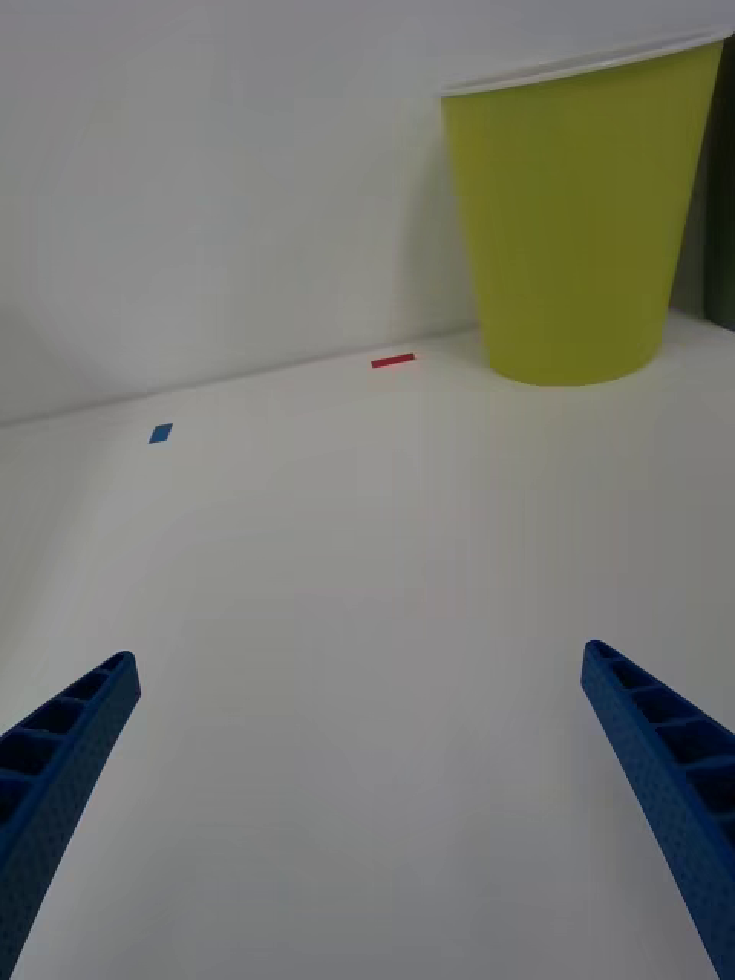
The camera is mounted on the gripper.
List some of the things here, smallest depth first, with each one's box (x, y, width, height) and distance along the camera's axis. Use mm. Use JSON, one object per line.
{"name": "yellow-green paper cup", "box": [443, 31, 287, 355], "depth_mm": 415}
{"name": "blue tape piece", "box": [149, 423, 24, 21], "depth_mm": 599}

